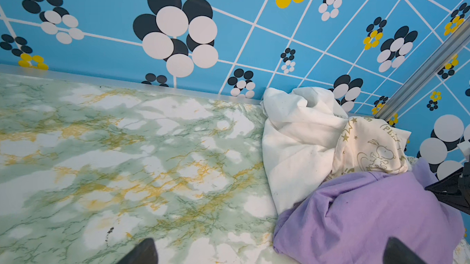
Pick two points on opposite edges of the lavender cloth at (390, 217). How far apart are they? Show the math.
Real span ≈ 32.2 cm
Edges: (278, 217), (461, 217)
Span in the image = 461 − 278 = 183 px
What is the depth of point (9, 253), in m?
0.24
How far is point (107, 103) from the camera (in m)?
0.41
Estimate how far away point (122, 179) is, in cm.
33.9
